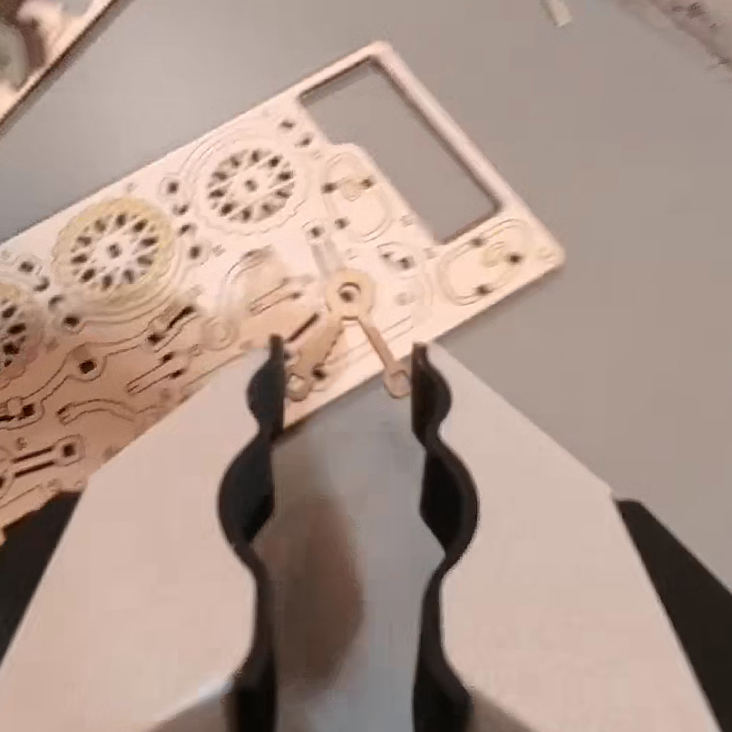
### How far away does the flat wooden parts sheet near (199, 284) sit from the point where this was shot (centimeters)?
roughly 19.4 centimeters

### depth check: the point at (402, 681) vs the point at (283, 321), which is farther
the point at (283, 321)

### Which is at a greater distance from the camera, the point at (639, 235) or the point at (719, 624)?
the point at (639, 235)

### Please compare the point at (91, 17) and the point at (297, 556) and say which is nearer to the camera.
the point at (297, 556)

